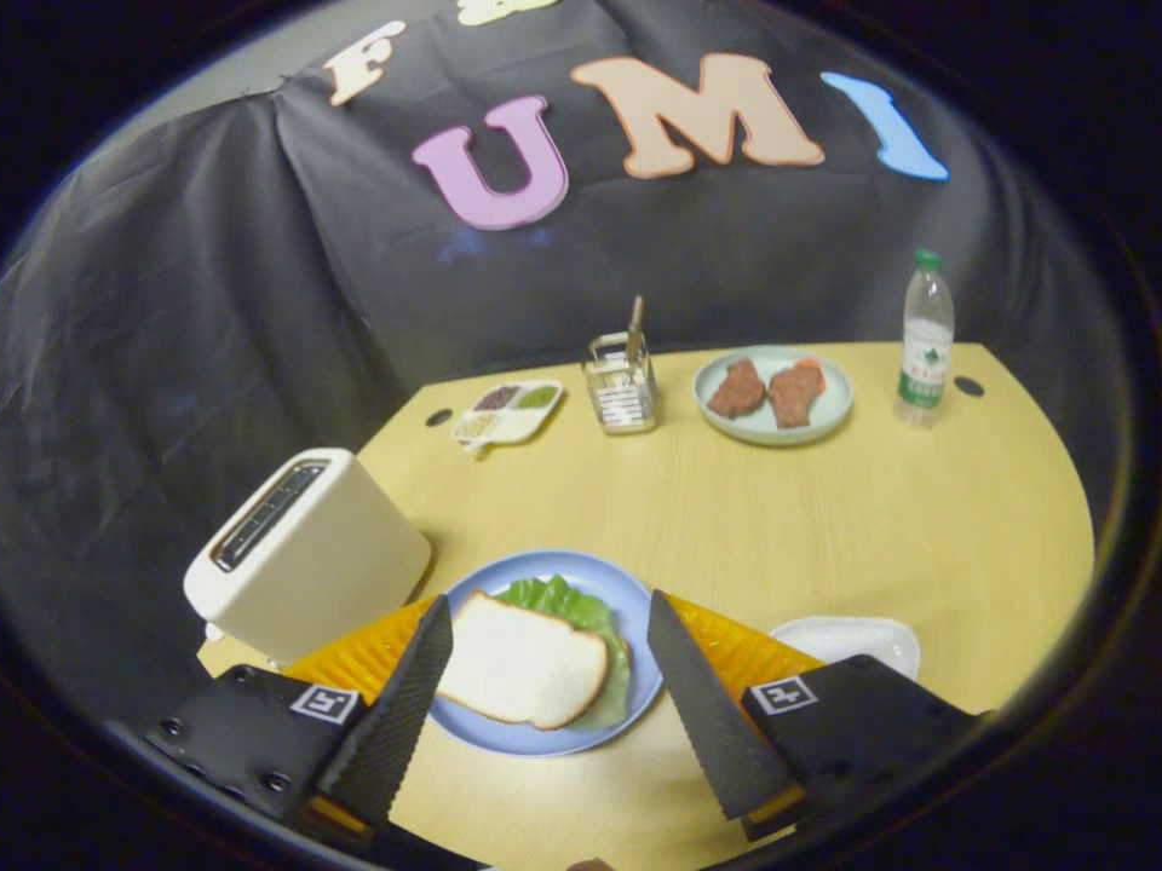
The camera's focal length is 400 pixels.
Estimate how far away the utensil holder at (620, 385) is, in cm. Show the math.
Physical span ~ 7.9 cm
Edges: (588, 389), (652, 378)
Apparent span = sqrt((652 - 588)**2 + (389 - 378)**2) = 65 px
Depth = focal length * physical span / apparent span = 400 * 7.9 / 65 = 48.6 cm
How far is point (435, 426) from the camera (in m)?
0.666
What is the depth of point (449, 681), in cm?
24.7
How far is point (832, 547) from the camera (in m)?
0.277
